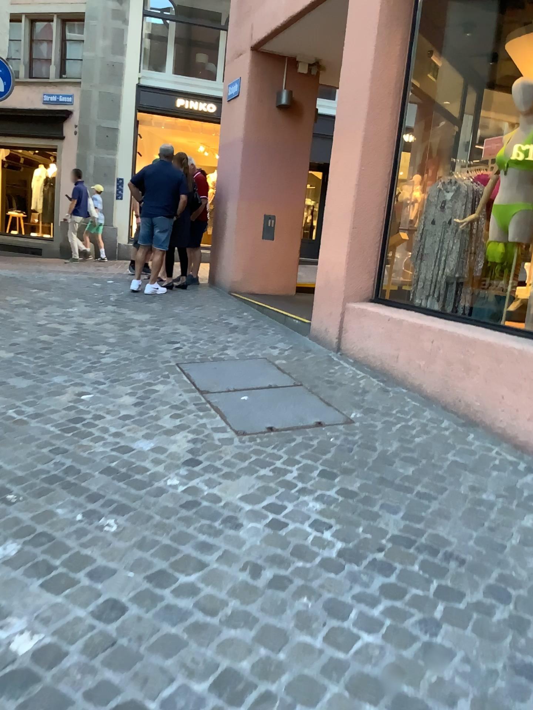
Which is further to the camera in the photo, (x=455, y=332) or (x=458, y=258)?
(x=458, y=258)

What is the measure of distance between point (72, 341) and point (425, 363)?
2.79 meters

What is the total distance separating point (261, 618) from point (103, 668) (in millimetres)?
460

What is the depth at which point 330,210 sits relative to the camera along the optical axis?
15.8ft

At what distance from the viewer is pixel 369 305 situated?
4.52 metres

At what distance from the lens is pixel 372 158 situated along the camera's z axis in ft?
15.2

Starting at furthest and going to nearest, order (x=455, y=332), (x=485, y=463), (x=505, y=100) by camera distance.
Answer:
1. (x=505, y=100)
2. (x=455, y=332)
3. (x=485, y=463)

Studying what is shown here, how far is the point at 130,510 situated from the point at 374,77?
3737 millimetres

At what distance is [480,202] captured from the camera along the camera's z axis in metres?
4.27

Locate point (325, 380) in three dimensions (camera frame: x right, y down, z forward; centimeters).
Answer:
(41, 23, 410)

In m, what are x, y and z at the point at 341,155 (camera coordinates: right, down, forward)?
(0.60, -1.52, 4.64)

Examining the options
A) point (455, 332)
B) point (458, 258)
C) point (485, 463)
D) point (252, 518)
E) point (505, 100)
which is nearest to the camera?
point (252, 518)

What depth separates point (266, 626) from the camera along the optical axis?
169 cm

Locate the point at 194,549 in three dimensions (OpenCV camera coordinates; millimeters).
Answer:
(-248, 704, 2045)

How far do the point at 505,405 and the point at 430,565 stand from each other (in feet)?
4.72

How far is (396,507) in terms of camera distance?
7.97ft

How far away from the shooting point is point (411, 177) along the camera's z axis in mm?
4762

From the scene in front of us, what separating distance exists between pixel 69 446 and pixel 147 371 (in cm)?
129

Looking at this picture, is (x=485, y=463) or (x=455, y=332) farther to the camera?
(x=455, y=332)

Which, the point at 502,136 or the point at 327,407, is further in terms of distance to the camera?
the point at 502,136

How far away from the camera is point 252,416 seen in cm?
336

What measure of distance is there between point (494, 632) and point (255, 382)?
7.95ft

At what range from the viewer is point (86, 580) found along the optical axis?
1.85 meters
